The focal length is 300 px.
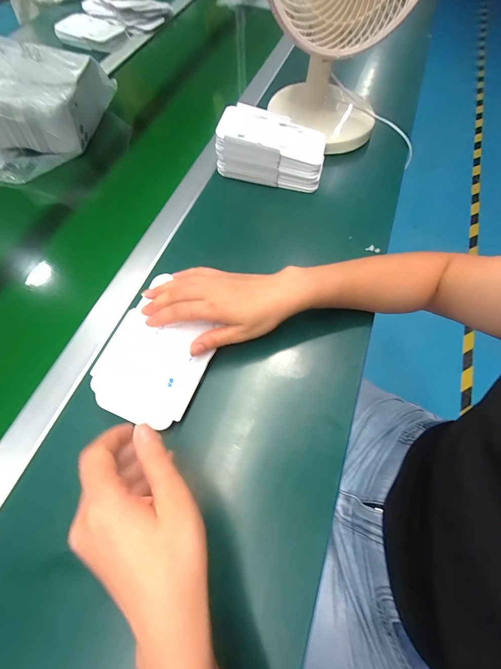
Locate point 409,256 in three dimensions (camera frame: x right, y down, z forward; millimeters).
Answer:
(193, -94, 361)

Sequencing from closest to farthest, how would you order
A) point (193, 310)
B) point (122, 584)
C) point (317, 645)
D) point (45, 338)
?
point (122, 584)
point (193, 310)
point (317, 645)
point (45, 338)

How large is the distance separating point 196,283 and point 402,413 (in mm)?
398

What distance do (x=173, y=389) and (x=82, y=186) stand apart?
50.9cm

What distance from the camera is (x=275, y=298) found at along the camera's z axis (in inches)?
12.07

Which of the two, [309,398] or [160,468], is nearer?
[160,468]

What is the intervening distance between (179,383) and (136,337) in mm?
80

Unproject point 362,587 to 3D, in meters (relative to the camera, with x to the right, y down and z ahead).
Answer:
(0.138, 0.314, 0.369)

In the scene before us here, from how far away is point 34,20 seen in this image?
3.479ft

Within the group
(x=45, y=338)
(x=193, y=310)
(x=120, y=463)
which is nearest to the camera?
(x=120, y=463)

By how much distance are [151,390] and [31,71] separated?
58.2 centimetres

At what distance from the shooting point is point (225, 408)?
1.060 ft

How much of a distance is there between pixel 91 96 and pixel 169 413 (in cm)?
60.0

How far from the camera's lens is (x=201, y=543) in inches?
7.23

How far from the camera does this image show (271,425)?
31.7cm

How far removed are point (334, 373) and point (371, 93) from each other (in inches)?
62.00

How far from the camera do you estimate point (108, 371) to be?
0.32m

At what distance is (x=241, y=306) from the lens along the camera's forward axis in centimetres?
29.9

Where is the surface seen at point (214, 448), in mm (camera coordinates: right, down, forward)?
(-37, 117, 305)

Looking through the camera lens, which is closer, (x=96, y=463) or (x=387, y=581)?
(x=96, y=463)

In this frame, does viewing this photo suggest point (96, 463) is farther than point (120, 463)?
No

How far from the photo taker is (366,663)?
356 millimetres

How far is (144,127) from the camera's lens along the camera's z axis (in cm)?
135.4
